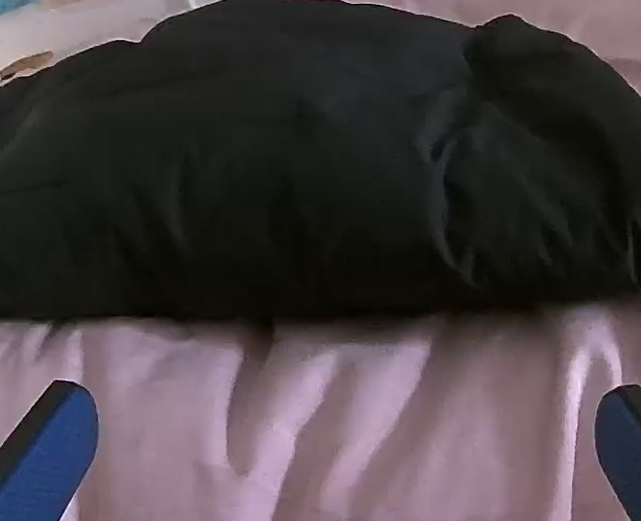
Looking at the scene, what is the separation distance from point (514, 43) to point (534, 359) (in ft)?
0.660

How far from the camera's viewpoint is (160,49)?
0.316 metres

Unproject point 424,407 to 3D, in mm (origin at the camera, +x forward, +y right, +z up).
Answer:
(217, 38, -55)

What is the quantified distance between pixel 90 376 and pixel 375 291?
135mm

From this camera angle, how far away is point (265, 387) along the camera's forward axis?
0.243m

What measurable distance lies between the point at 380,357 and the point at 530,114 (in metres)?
0.125

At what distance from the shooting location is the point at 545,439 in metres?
0.188

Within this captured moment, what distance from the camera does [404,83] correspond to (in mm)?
281

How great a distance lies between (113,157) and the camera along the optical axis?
0.257 meters

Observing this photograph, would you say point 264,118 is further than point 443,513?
Yes

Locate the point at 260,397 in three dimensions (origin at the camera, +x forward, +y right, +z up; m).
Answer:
(0.240, -0.025, -0.056)

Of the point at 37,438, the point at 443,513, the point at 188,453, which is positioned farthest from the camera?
the point at 188,453

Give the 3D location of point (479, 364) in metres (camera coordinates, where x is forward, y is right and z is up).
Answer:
(0.226, 0.061, -0.041)

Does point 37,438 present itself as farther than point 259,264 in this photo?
No

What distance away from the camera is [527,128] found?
9.61 inches

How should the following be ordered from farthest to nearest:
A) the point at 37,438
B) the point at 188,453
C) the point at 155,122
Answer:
the point at 155,122, the point at 188,453, the point at 37,438

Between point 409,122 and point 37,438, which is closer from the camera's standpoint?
point 37,438

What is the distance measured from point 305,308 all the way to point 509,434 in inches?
3.86

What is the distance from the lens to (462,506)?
18.3 centimetres

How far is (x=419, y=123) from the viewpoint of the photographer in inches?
9.68

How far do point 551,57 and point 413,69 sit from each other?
0.076 m

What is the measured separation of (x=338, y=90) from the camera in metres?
0.261

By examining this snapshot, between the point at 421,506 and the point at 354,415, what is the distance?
0.155ft
